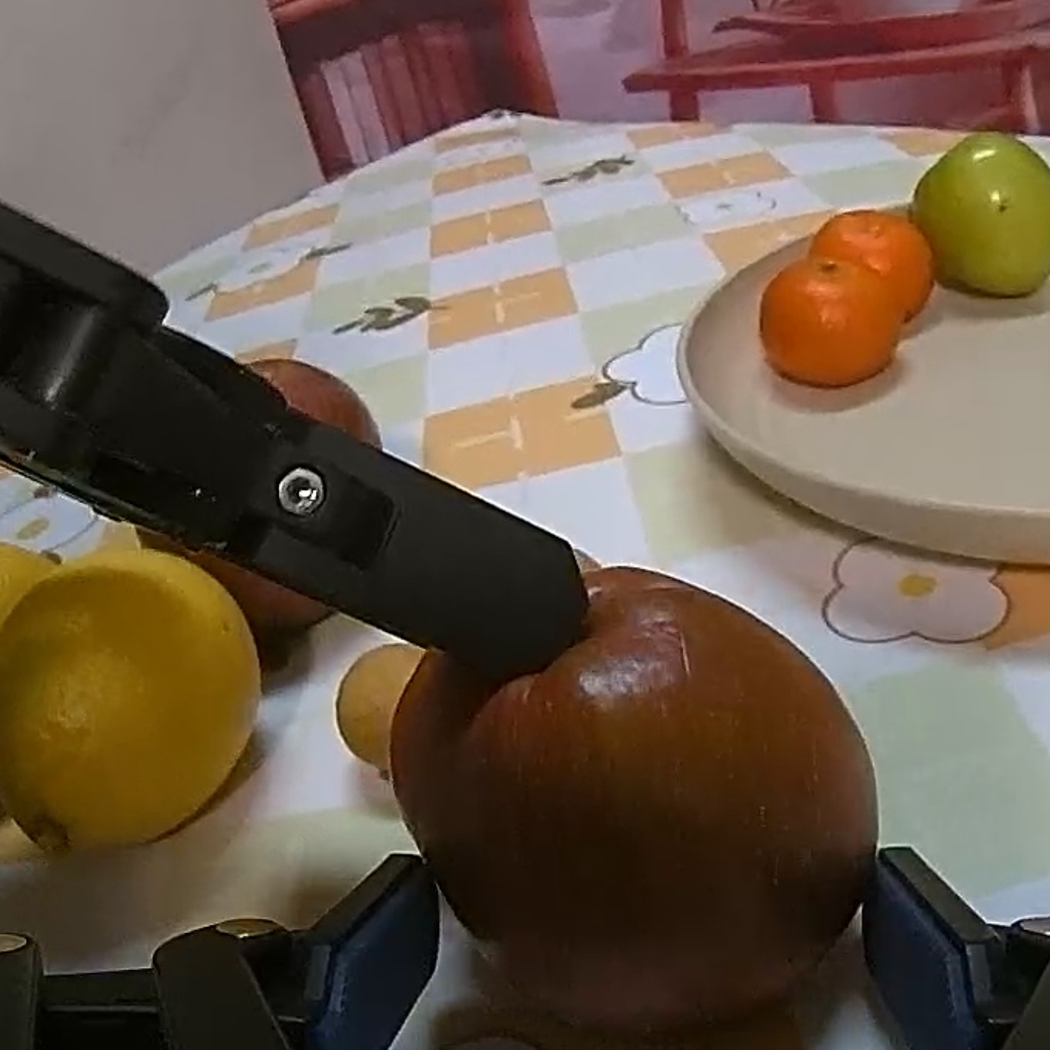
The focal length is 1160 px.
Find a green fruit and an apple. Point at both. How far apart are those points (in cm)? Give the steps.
Green fruit: at (990, 202), depth: about 30.6 cm
Apple: at (646, 821), depth: about 11.8 cm
Offset in the image plane: about 16.8 cm
Depth offset = 30.6 - 11.8 = 18.8 cm
Straight-line distance = sqrt(offset in the image plane^2 + depth offset^2) = sqrt(16.8^2 + 18.8^2) = 25.2 cm
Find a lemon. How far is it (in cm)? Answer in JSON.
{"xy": [125, 668], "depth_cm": 19.4}
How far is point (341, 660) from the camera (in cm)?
25.4
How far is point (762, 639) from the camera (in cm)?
13.3
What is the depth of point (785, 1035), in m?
0.156
